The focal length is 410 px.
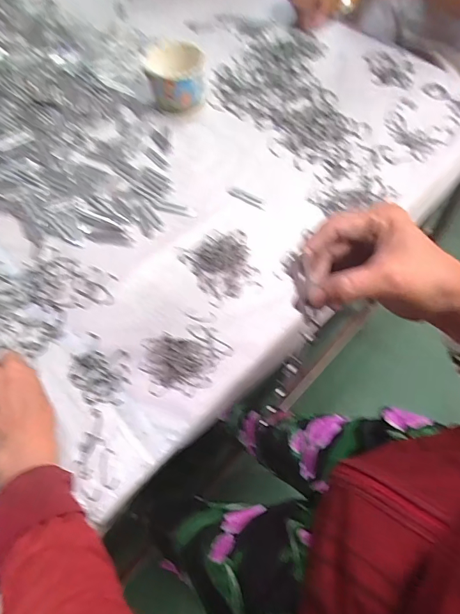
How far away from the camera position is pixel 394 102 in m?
0.684

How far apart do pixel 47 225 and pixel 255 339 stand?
1.076 feet

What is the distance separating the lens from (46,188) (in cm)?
59.9

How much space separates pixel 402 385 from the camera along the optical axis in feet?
4.121

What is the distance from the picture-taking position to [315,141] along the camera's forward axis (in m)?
0.640

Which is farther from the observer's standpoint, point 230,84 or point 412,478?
point 230,84

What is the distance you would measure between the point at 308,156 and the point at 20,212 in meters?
0.429

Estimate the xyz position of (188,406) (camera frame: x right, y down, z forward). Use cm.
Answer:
(-4.5, 10.7, 44.4)

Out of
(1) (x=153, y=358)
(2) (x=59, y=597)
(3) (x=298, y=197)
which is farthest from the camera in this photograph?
(3) (x=298, y=197)

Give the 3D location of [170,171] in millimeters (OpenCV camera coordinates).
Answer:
(-88, -203, 614)

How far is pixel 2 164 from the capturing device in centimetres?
61.2

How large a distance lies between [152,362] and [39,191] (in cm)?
32.4

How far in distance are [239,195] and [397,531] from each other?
1.465 feet

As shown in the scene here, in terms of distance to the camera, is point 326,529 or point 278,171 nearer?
point 326,529

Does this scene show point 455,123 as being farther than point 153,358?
Yes

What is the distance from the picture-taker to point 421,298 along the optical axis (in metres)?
0.267

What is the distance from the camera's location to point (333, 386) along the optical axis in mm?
1306

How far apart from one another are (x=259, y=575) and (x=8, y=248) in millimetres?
511

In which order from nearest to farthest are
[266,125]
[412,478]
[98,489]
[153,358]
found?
[412,478] < [98,489] < [153,358] < [266,125]

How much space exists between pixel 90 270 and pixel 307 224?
0.971ft

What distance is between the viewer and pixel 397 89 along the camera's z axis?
2.320 feet

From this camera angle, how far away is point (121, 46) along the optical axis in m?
0.770

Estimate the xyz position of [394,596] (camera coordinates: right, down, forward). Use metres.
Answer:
(0.124, 0.217, 0.308)
